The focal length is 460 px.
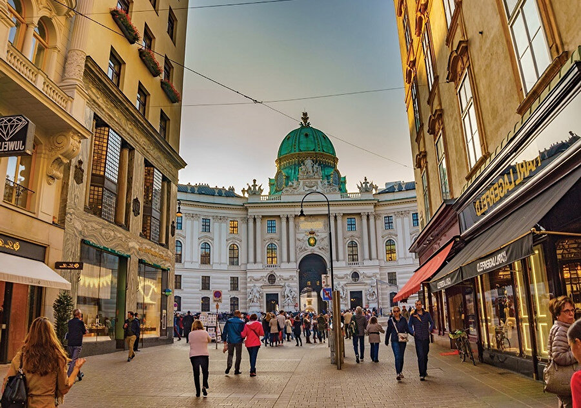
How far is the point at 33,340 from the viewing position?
15.2ft

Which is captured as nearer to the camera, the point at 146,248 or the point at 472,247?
the point at 472,247

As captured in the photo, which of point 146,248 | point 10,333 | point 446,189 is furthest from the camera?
point 146,248

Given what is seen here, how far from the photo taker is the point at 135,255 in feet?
77.9

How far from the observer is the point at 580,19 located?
287 inches

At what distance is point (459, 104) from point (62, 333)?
15504mm

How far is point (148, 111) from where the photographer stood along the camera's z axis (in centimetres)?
2586

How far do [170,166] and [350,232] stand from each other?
40012 millimetres

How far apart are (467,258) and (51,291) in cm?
1379

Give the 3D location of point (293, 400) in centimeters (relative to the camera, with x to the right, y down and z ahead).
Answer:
(6, 395, 920)

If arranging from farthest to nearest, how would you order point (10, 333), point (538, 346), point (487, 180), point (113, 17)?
point (113, 17)
point (10, 333)
point (487, 180)
point (538, 346)

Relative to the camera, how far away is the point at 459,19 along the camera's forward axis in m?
13.5

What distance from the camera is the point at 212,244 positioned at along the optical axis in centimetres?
6350

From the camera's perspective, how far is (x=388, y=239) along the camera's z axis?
6494 centimetres

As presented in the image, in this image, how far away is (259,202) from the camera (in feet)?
213

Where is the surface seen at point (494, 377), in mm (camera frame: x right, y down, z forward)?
(4808, 4099, 10789)

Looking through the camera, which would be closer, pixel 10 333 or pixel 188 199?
pixel 10 333

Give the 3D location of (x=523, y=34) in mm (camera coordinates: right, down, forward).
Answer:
(4815, -3490, 9430)

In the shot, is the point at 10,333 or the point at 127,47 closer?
the point at 10,333

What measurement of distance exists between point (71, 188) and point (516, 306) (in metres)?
15.8

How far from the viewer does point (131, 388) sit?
10.9 metres

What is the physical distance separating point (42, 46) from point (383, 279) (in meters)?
53.2

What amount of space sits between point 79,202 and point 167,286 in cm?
1168
